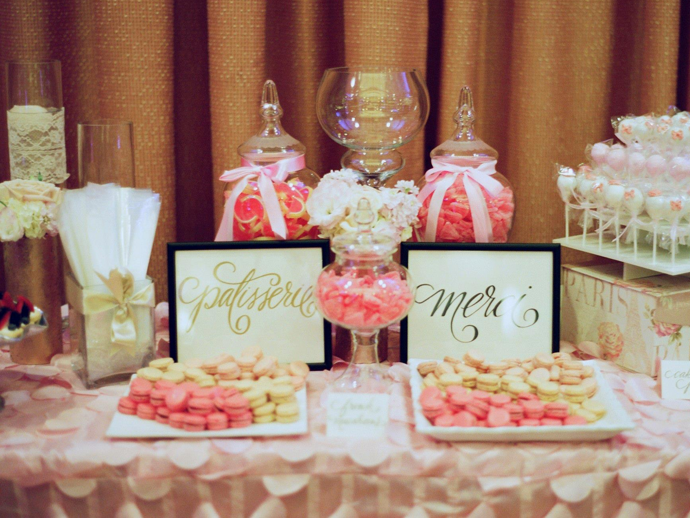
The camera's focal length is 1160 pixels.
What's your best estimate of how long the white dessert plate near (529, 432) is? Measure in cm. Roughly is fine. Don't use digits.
thirty-four centimetres
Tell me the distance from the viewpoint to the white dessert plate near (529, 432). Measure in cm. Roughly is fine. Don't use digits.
one hundred eighty-one centimetres
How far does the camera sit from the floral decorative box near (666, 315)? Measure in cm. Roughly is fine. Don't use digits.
two hundred four centimetres
